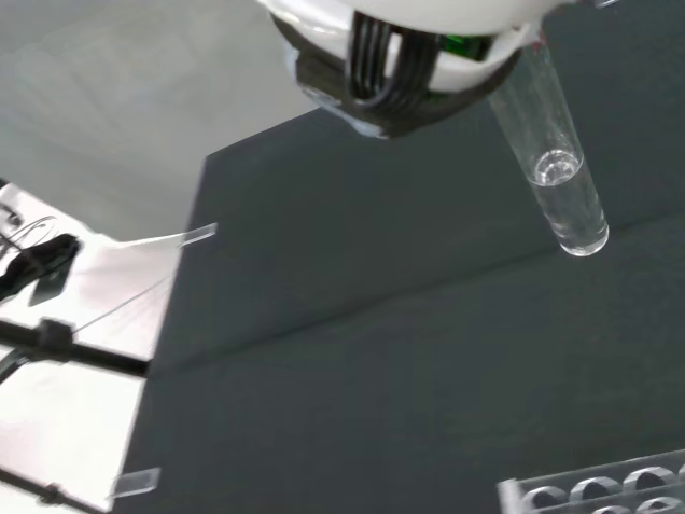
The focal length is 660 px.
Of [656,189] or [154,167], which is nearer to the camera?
[656,189]

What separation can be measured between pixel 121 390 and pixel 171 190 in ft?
2.18

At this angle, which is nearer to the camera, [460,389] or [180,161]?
[460,389]

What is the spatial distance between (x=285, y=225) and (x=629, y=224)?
332mm

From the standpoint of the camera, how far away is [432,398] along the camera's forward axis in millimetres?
463

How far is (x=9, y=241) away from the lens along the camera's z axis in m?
2.93

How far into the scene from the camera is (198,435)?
54.5cm

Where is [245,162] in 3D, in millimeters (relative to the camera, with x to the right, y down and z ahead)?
(-119, -116, 802)

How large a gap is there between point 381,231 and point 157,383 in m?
0.25

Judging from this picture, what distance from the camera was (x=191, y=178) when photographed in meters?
1.64

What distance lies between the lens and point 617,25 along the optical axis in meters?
0.64

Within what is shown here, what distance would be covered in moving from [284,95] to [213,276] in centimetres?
76.8

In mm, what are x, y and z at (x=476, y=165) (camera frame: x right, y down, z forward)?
(122, -84, 600)

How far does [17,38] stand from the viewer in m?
1.33

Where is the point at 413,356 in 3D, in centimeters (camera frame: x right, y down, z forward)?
(5.3, 7.5, 49.4)

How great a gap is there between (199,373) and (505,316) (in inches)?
11.00

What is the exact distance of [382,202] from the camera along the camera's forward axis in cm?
62.9

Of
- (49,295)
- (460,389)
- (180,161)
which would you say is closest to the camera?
(460,389)

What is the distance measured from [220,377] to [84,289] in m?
2.17

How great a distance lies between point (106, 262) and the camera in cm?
260.5

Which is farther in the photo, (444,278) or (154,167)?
(154,167)

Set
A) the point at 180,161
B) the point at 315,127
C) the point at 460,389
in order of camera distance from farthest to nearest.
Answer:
the point at 180,161 → the point at 315,127 → the point at 460,389

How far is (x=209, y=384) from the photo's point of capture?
0.58 metres
